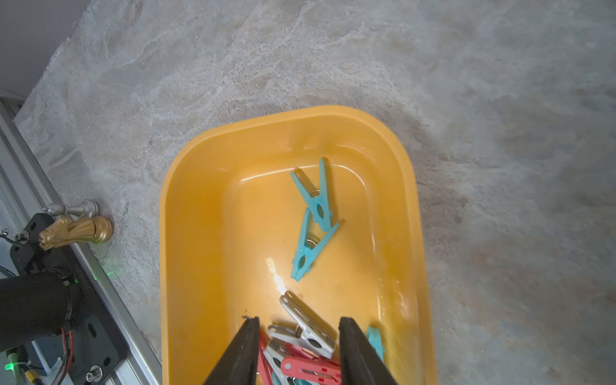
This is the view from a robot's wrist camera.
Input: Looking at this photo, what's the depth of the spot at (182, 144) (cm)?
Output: 23.5 centimetres
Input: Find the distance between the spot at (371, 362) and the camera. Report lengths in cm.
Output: 6.8 centimetres
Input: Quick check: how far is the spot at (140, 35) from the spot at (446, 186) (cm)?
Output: 37.0 centimetres
